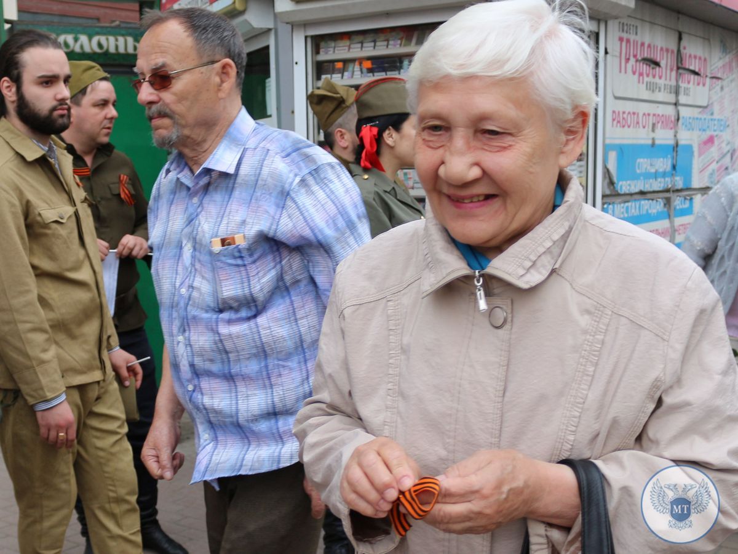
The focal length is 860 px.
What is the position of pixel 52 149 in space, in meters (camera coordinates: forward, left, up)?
(3.71, 1.36, 0.55)

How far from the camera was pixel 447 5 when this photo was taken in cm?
533

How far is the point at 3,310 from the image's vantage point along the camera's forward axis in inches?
128

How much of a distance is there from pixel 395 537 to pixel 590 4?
4.56 m

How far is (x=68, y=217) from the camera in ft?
11.6

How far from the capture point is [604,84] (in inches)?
238

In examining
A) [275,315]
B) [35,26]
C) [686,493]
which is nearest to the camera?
[686,493]

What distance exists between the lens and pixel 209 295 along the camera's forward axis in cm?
261

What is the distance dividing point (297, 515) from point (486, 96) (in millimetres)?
1656

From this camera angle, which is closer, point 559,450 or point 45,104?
point 559,450

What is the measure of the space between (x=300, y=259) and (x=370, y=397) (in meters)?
1.03

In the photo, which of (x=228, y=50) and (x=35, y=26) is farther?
(x=35, y=26)

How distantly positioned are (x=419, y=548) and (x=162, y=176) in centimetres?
174

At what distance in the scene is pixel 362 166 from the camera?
175 inches

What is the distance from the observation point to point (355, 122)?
4770 millimetres

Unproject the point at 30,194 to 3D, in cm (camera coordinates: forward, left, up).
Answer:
(341, 134, 32)

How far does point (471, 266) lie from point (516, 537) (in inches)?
20.4

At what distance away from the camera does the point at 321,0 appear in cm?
561

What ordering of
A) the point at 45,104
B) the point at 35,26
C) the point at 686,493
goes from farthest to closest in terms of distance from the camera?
the point at 35,26, the point at 45,104, the point at 686,493

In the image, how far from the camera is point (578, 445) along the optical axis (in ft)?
5.04

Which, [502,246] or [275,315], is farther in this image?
[275,315]

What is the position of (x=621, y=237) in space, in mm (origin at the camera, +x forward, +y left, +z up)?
(1610, -472, 74)

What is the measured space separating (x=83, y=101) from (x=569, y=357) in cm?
381
